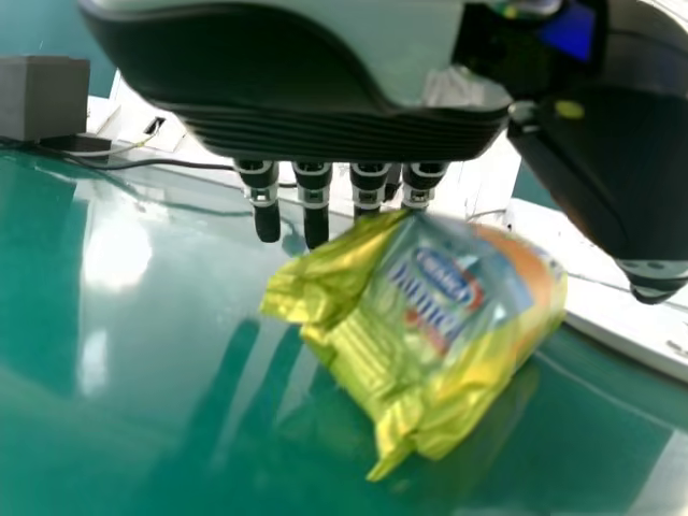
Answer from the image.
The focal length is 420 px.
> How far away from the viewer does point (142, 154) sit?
The camera is separated from point (142, 154) by 0.553 m.
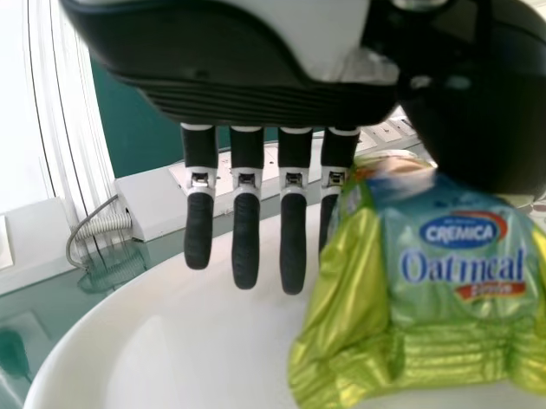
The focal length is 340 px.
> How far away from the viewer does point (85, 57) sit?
The camera is separated from point (85, 57) by 0.442 m.
